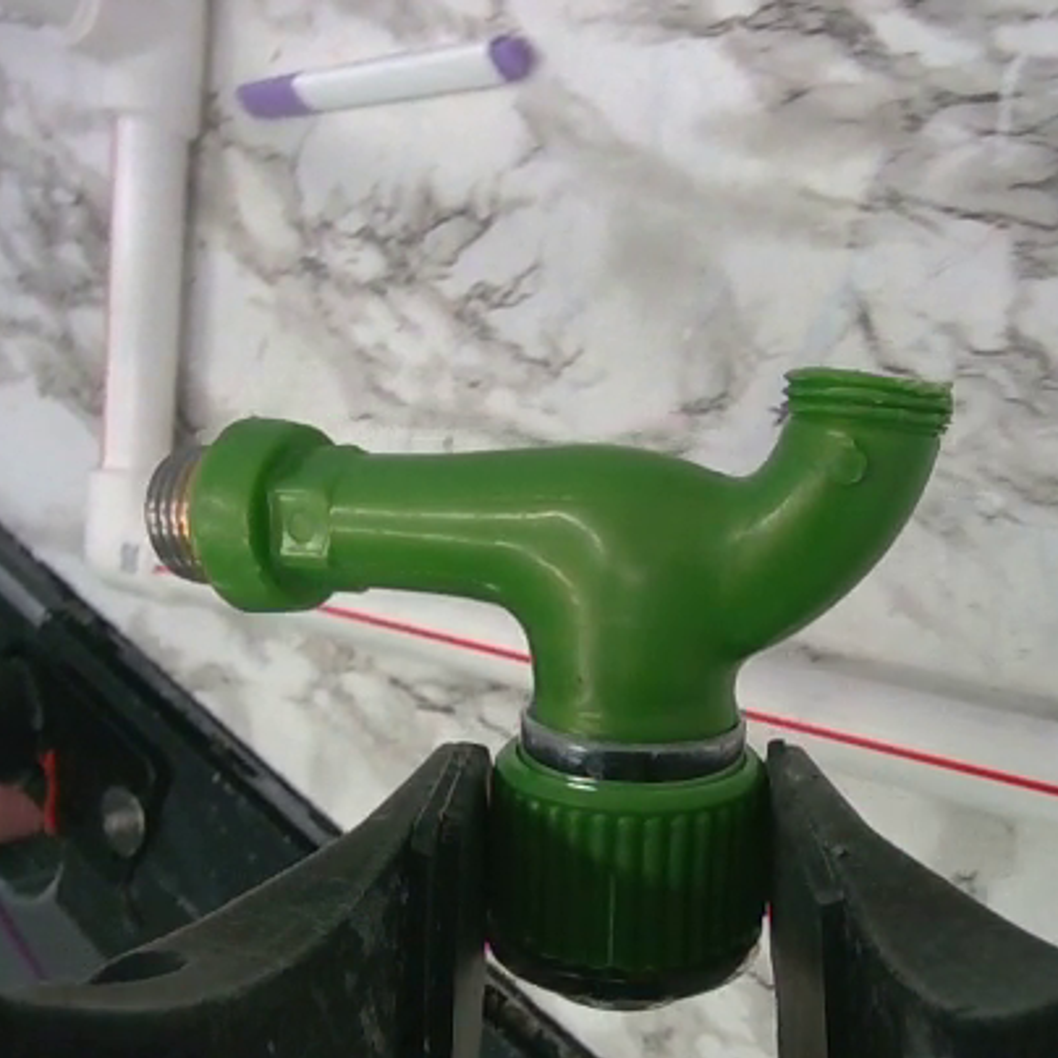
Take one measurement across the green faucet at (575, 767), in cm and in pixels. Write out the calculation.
True size ≈ 6.8 cm
Edge pixels: (547, 448), (597, 1001)
Apparent size = √((597 - 547)² + (1001 - 448)²) = 555 px
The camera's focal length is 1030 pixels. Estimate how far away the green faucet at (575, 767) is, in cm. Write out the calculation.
Distance = focal length · true size / apparent size = 1030 · 6.8 / 555 = 12.6 cm
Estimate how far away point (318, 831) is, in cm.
40.0
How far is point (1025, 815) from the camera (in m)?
0.247
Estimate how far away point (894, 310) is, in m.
0.265
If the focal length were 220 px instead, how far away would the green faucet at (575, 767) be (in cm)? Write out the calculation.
Distance = focal length · true size / apparent size = 220 · 6.8 / 555 = 2.7 cm
